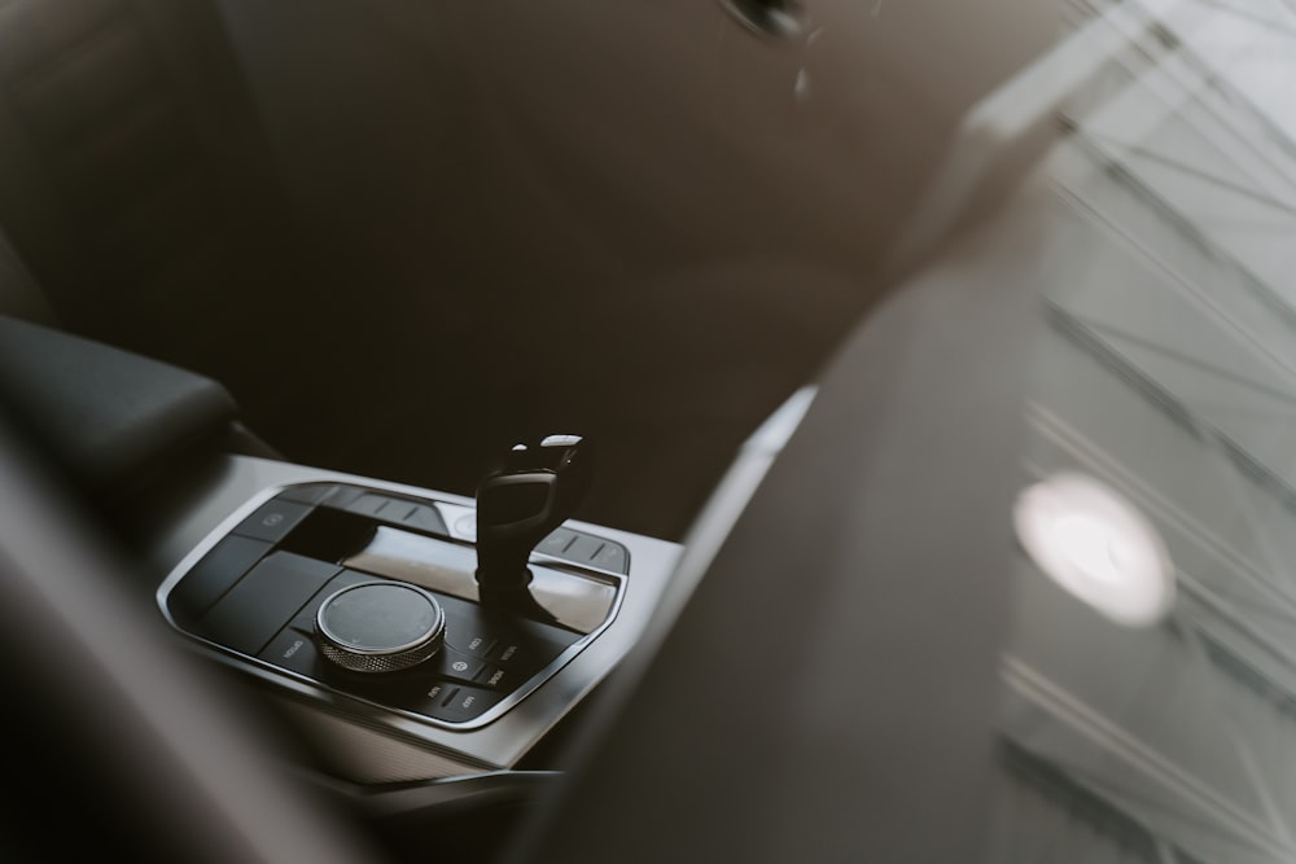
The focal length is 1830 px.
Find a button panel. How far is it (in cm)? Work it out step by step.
Location: (309, 569)
Edges: (196, 565), (569, 647)
Apparent size = sqrt((569 - 196)**2 + (647 - 565)**2) = 382 px
Real size ~ 15.8 cm
Distance from the camera = focal length * real size / apparent size = 1830 * 15.8 / 382 = 75.7 cm
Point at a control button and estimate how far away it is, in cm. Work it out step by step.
Location: (265, 601)
Edges: (211, 640), (322, 561)
Apparent size = sqrt((322 - 211)**2 + (640 - 561)**2) = 136 px
Real size ~ 5.6 cm
Distance from the camera = focal length * real size / apparent size = 1830 * 5.6 / 136 = 75.4 cm
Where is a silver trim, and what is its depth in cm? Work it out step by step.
Location: (381, 723)
Edges: (148, 556), (595, 684)
Apparent size = sqrt((595 - 148)**2 + (684 - 556)**2) = 465 px
Real size ~ 18.7 cm
Distance from the camera = focal length * real size / apparent size = 1830 * 18.7 / 465 = 73.6 cm
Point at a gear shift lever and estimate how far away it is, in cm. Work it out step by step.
Location: (525, 511)
Edges: (481, 597), (565, 435)
Apparent size = sqrt((565 - 481)**2 + (597 - 435)**2) = 182 px
Real size ~ 7.7 cm
Distance from the camera = focal length * real size / apparent size = 1830 * 7.7 / 182 = 77.4 cm
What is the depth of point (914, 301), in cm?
88.0
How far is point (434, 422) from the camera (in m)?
0.802
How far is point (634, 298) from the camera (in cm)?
86.9
